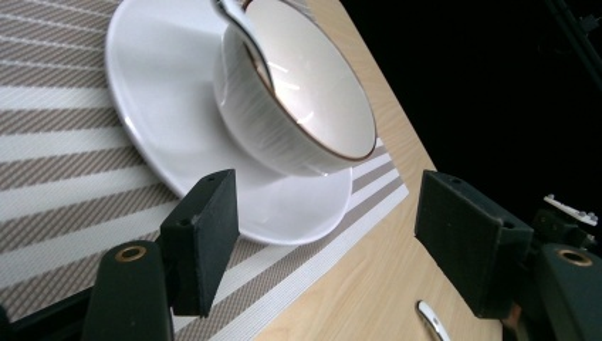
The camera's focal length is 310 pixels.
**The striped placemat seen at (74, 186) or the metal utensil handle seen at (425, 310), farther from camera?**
the metal utensil handle

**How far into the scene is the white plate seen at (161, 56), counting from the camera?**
~189 mm

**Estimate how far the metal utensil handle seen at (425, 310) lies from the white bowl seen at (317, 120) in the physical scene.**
~207 mm

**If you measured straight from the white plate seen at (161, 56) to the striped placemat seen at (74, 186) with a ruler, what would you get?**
~98 mm

